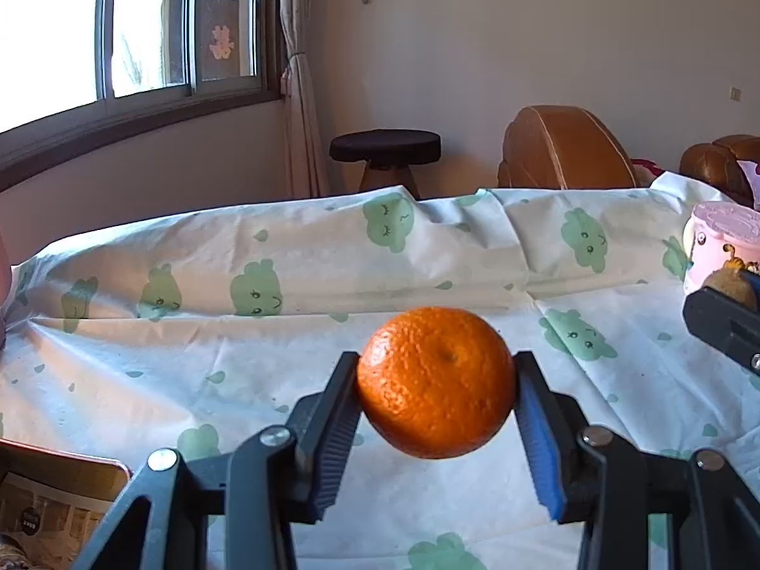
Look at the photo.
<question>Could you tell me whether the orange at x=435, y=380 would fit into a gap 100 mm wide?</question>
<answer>yes</answer>
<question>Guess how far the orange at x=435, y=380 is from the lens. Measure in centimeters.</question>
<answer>9.5 cm</answer>
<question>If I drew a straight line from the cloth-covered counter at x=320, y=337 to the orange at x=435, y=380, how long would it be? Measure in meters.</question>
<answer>0.187 m</answer>
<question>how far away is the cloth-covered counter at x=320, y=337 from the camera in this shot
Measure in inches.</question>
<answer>10.3 in</answer>
